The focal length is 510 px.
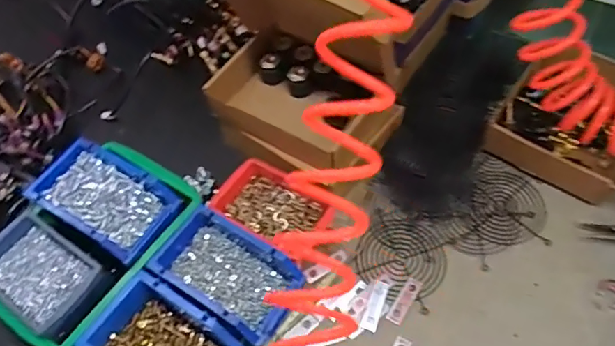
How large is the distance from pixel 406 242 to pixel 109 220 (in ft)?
1.222

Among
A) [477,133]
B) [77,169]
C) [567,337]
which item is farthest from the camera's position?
[477,133]

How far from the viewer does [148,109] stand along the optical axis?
2.644 feet

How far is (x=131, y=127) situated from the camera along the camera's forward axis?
0.795m

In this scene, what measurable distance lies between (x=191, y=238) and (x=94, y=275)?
4.69 inches

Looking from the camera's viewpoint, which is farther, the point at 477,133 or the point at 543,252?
the point at 477,133

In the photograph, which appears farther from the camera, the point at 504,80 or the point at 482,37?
the point at 482,37

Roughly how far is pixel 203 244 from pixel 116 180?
13.4 cm

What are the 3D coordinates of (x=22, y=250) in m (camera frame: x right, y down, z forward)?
(-0.349, 0.094, 0.619)

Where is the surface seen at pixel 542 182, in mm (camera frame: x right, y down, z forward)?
(323, 13, 694)

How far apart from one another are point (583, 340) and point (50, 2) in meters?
1.043

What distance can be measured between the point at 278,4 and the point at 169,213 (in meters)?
0.310

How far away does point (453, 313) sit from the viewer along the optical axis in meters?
0.606

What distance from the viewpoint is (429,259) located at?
646mm

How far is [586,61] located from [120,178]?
557 millimetres

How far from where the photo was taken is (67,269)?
0.601 meters

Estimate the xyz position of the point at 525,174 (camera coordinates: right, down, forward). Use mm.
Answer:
(306, 1, 709)

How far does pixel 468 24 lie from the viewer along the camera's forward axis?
2.952 feet

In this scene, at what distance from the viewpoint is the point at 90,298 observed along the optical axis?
1.882 ft

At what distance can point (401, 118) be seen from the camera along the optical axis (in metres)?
0.737

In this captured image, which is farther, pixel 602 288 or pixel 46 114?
pixel 46 114

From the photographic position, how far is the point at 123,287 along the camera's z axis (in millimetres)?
576

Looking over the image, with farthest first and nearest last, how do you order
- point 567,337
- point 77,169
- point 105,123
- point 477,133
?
1. point 105,123
2. point 477,133
3. point 77,169
4. point 567,337
